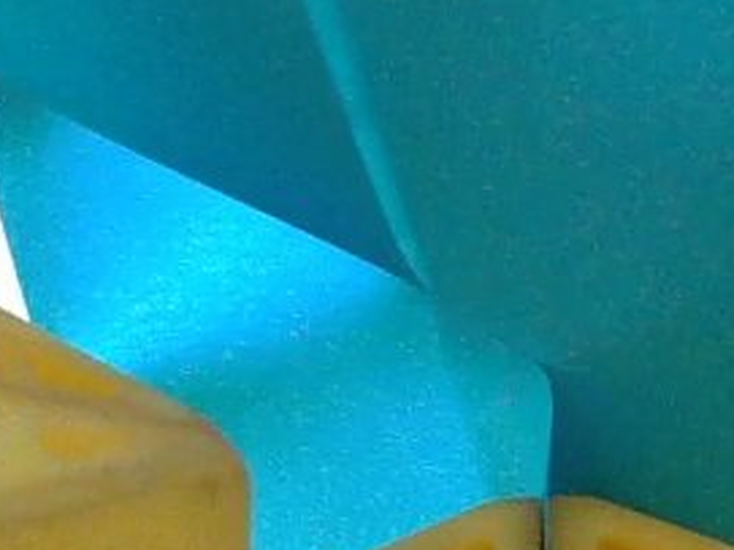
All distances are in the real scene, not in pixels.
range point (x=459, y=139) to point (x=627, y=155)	0.6 in
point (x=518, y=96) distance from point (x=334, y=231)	1.0 in
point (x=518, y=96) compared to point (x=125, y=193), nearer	Point (x=518, y=96)
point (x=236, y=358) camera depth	4.5 in
